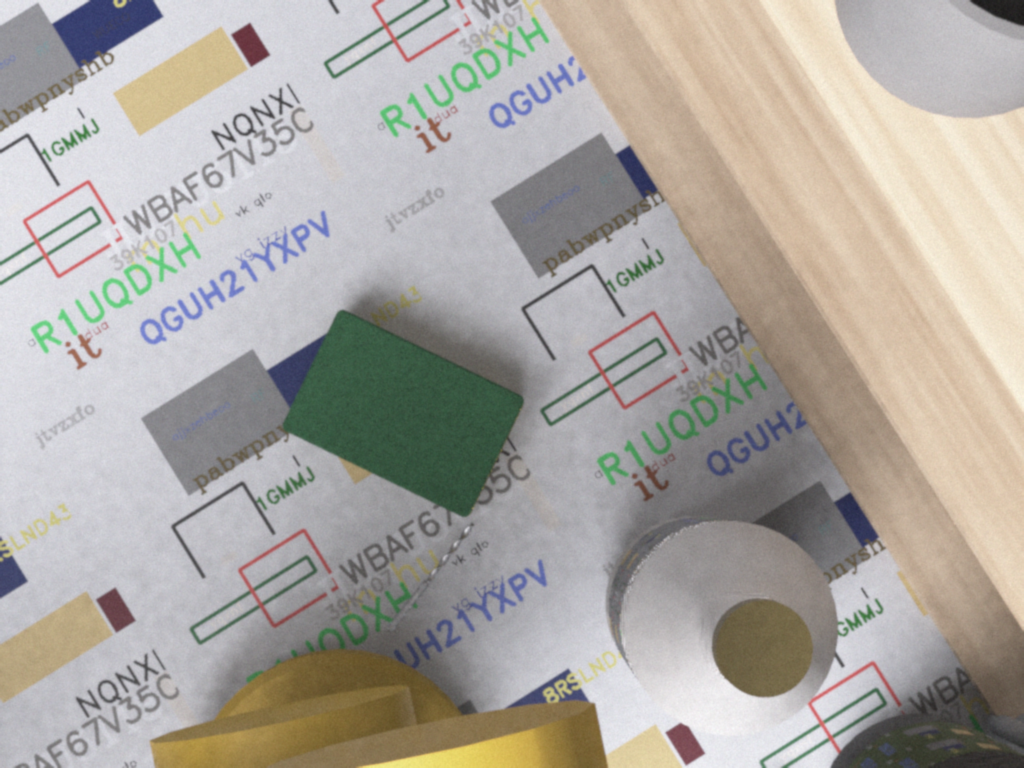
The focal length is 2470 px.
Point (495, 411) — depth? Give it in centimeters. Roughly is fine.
The camera is 104 cm from point (495, 411).

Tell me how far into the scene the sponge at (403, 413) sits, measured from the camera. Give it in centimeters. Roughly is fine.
104 cm or so.

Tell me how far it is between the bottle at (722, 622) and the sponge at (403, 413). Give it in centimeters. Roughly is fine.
It's about 30 cm.

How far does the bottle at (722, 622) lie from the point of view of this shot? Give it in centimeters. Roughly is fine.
About 77 cm.

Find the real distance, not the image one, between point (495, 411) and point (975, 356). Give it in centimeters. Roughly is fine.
25 cm or so.

